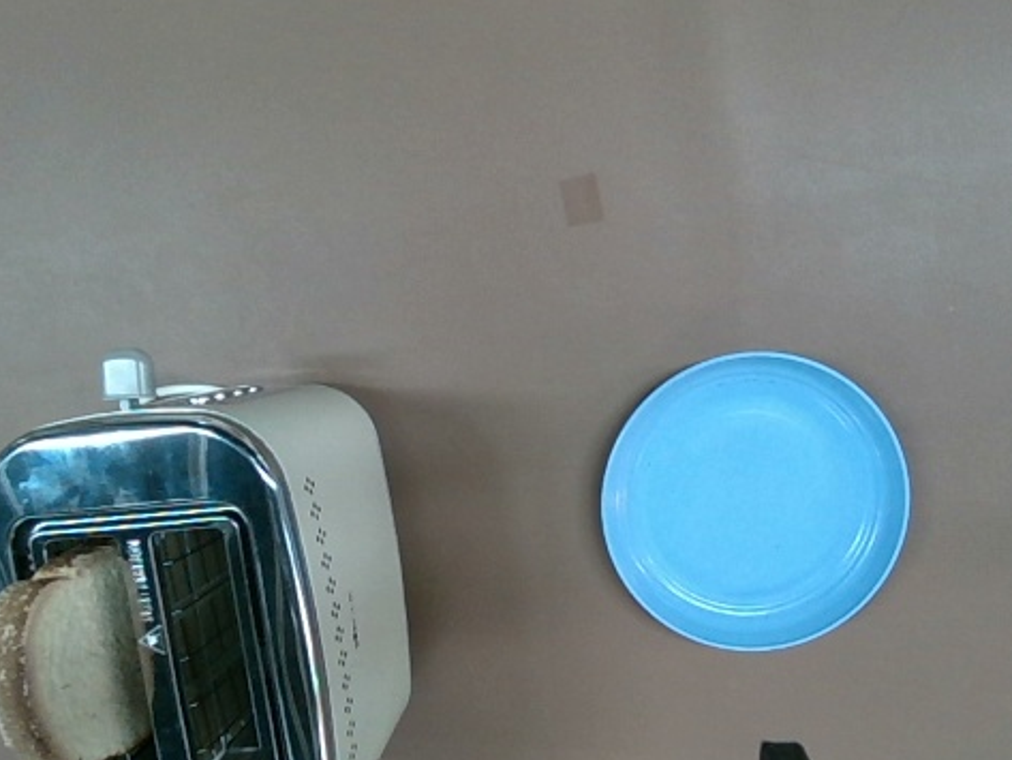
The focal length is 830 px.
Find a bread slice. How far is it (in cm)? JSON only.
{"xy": [67, 664], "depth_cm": 37.3}
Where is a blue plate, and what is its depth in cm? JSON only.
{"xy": [758, 493], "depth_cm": 55.0}
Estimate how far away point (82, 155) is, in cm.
53.7
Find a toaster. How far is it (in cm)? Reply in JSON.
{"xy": [238, 497], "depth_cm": 38.1}
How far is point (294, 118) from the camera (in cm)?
52.9
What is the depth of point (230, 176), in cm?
53.6
